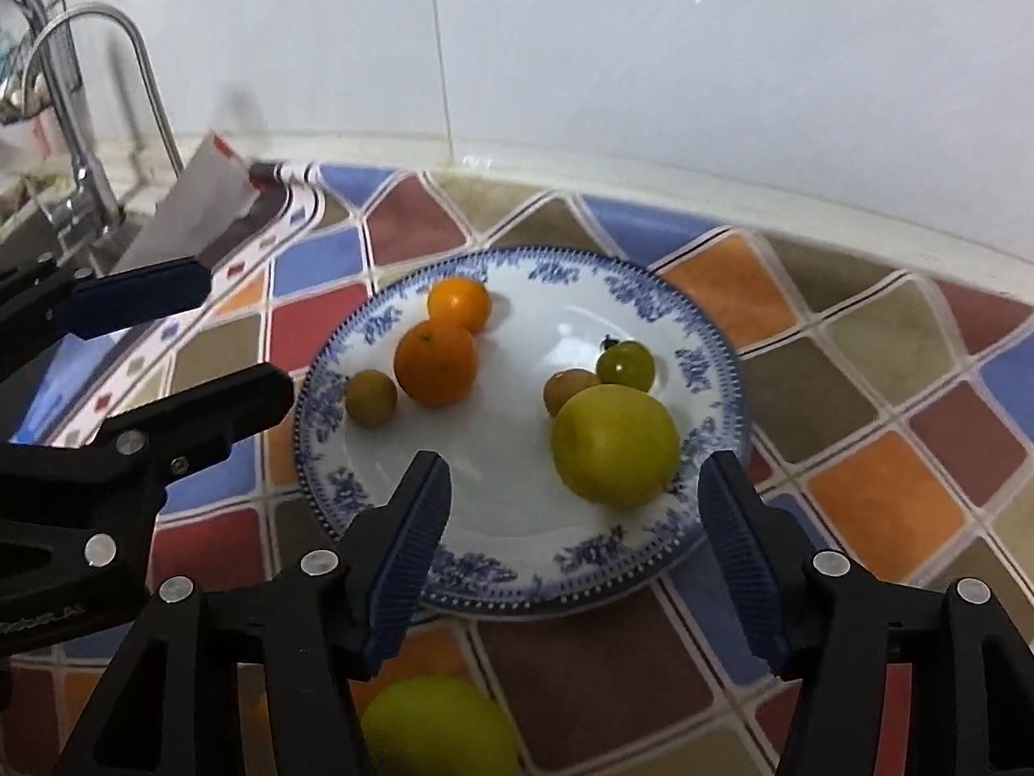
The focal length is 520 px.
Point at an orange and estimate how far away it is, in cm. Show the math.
Location: (437, 354)
Endpoints: (435, 321), (435, 406)
Size in the image = 406 - 321 = 85 px
Actual size ≈ 4.0 cm
Depth = focal length * actual size / size in the image = 520 * 4.0 / 85 = 24.5 cm
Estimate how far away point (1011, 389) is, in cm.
24.0
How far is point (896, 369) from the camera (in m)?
0.262
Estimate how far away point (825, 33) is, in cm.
22.3
